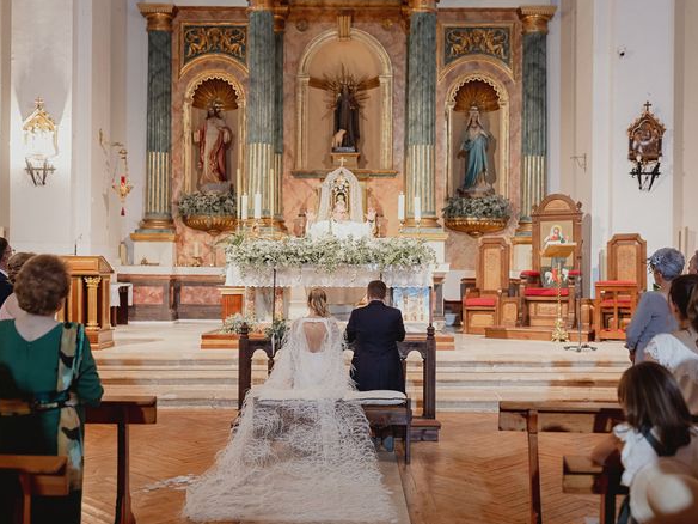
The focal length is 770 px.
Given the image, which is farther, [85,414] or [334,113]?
[334,113]

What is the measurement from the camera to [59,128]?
36.7 ft

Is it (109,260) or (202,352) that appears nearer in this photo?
(202,352)

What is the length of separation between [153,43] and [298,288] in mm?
6341

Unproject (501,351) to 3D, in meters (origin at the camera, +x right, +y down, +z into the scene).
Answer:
(1.85, 1.08, 9.31)

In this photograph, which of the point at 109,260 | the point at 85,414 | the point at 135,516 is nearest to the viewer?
the point at 85,414

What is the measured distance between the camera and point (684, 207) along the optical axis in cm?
1126

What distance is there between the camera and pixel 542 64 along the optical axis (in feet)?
46.5

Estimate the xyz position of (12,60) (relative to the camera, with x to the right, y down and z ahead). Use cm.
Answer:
(-482, -289, 1109)

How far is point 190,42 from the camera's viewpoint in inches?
574

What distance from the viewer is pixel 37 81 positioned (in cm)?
1117

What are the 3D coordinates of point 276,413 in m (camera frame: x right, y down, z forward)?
(-0.48, 1.00, 5.10)

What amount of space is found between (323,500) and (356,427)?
80 cm

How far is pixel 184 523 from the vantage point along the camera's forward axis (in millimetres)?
4110

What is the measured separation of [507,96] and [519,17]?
147 centimetres

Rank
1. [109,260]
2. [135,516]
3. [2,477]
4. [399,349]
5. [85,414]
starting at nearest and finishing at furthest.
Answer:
[2,477] → [85,414] → [135,516] → [399,349] → [109,260]

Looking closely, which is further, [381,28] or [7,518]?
[381,28]

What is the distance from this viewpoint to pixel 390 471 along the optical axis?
5.16m

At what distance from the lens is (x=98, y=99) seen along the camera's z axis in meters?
12.1

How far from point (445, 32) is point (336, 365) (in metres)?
10.7

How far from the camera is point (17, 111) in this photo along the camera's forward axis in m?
11.1

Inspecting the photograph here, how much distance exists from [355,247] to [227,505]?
5376mm

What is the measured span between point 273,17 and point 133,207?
14.2 feet
